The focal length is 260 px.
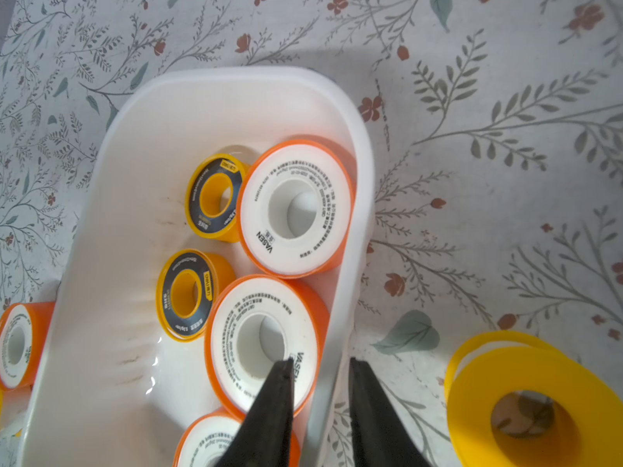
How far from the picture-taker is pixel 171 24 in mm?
258

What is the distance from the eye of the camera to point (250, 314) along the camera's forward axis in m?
0.148

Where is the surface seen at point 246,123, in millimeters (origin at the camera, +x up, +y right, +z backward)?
(64, -40, -163)

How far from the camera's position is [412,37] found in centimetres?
15.6

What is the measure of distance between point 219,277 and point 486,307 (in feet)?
0.490

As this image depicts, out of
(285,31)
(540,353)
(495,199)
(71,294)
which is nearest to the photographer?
(540,353)

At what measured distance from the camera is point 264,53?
20.4 centimetres

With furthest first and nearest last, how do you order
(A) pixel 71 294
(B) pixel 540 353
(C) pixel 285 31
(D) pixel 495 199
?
(C) pixel 285 31 → (A) pixel 71 294 → (D) pixel 495 199 → (B) pixel 540 353

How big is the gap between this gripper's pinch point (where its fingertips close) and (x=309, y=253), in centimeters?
5.8

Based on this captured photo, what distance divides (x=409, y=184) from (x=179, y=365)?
0.196 metres

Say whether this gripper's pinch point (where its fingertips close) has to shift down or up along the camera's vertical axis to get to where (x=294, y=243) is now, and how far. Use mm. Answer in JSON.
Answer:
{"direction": "up", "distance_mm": 44}

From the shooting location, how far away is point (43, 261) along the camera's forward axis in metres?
0.297

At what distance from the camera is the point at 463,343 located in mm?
127

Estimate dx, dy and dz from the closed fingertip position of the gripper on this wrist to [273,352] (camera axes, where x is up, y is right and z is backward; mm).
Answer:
(-17, -26, -61)

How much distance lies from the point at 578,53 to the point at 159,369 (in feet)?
1.026

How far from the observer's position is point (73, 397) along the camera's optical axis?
163 mm

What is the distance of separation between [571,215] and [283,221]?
0.142m

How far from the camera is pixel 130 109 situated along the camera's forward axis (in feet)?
0.499

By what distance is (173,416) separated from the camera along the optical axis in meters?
0.191

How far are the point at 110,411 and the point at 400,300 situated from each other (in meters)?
0.202

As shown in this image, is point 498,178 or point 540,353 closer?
point 540,353

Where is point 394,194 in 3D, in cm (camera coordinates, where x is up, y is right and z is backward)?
(2.1, 4.9, -15.0)

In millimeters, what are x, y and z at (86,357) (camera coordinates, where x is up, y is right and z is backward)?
(-71, -138, -167)

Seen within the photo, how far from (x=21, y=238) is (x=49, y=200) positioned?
0.062 m

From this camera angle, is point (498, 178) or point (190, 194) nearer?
point (498, 178)

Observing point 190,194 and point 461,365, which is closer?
point 461,365

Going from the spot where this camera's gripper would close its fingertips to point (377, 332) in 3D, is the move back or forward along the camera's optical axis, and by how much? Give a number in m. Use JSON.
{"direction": "forward", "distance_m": 0.048}
